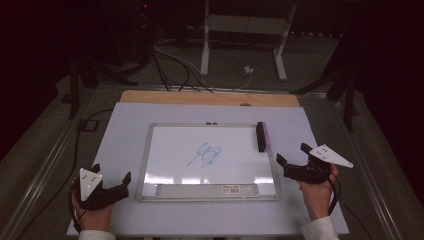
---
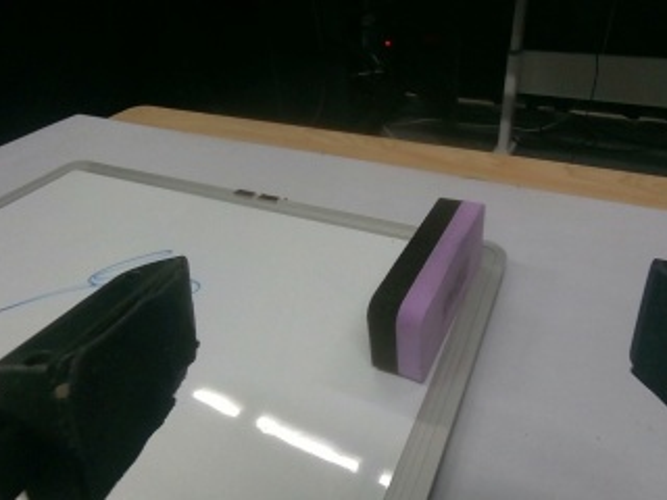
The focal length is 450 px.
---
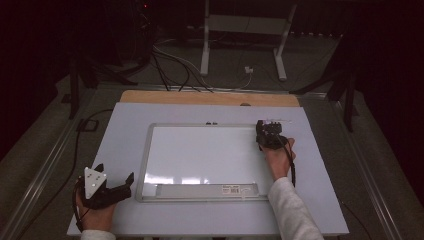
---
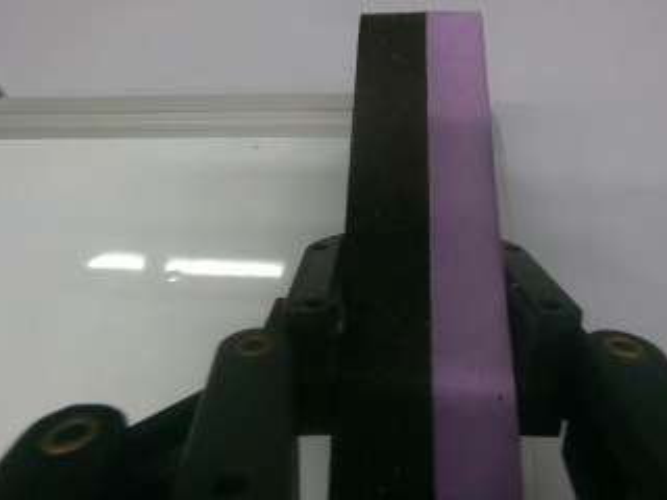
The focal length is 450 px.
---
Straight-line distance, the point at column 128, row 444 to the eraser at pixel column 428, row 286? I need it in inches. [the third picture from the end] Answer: 6.5 inches
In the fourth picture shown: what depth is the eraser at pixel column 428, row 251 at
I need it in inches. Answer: 3.1 inches
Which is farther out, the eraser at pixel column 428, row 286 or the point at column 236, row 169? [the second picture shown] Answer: the point at column 236, row 169
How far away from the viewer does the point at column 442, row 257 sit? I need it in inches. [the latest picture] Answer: 3.1 inches
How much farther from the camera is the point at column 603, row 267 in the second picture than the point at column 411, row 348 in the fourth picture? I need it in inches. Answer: 8.8 inches
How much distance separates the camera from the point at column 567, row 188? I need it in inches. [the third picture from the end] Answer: 16.3 inches
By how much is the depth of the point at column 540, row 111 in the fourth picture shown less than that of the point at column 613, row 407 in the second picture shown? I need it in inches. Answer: 2.3 inches
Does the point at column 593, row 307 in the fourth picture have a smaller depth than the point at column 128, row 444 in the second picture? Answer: nope
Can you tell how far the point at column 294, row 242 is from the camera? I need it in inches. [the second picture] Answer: 13.4 inches
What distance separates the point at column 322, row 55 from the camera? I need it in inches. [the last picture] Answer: 7.1 inches
